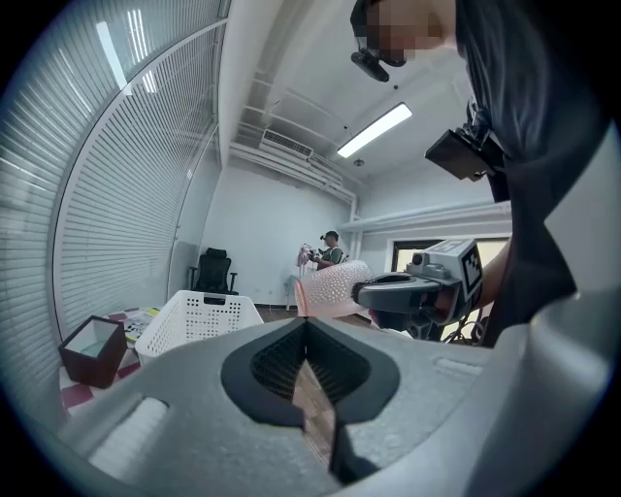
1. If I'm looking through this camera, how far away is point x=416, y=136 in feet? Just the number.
5.8
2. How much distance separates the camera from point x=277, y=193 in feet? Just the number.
9.4
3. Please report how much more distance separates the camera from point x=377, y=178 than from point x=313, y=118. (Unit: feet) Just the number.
3.5
